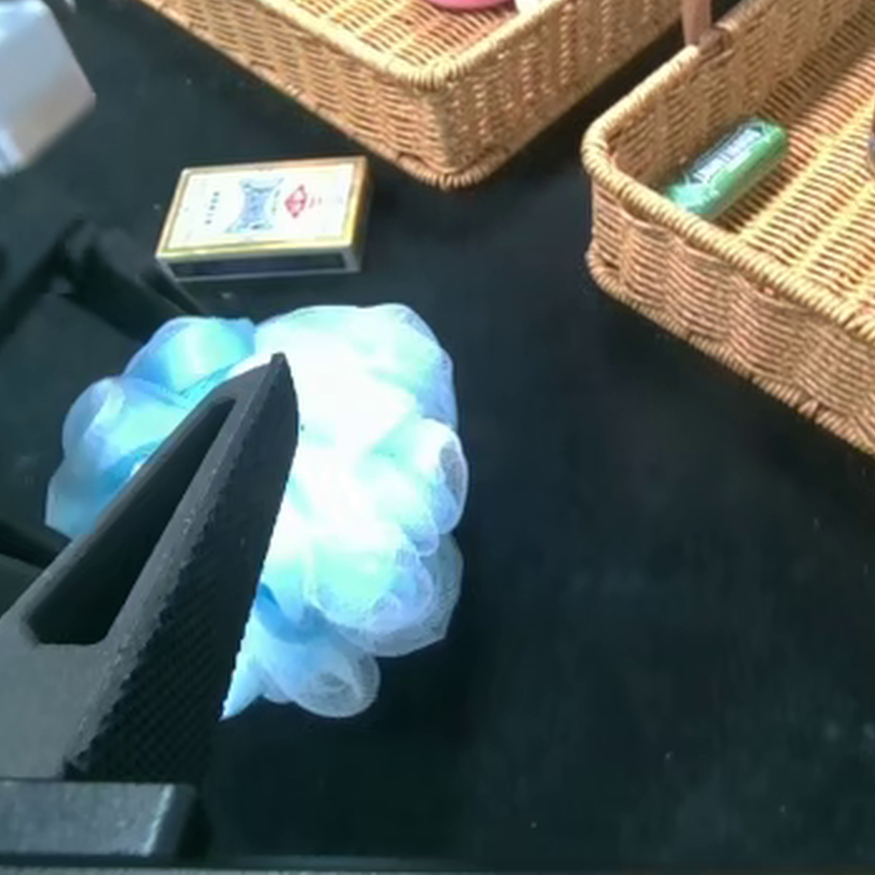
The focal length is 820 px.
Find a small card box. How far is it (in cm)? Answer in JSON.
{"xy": [264, 209], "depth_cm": 39.5}
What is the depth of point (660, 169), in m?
0.37
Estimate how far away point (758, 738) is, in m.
0.27
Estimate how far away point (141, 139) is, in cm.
46.1
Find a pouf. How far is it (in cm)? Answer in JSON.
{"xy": [362, 487], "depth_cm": 23.5}
